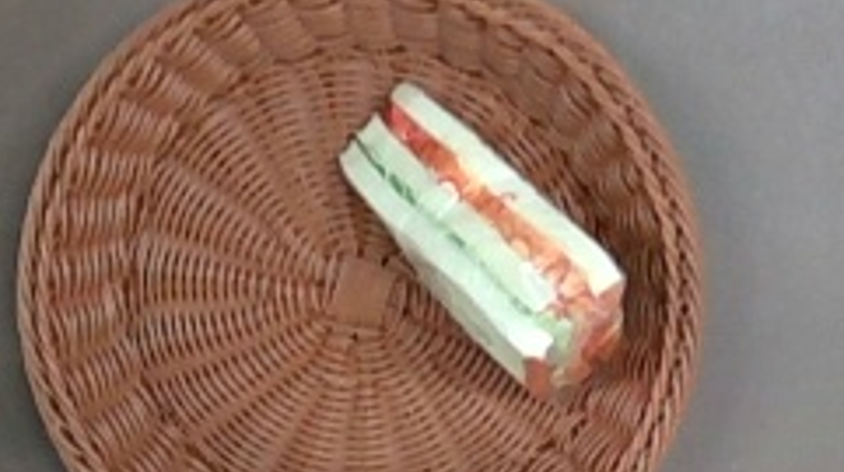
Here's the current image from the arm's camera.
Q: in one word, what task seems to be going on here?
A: unclear
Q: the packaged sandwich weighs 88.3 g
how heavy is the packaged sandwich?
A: 88.3 g
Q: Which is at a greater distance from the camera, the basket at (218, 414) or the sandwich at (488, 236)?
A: basket
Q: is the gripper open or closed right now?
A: you can't tell, since no gripper is visible in the photo.
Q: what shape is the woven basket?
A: it's round.
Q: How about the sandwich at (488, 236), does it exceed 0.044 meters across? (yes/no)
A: yes
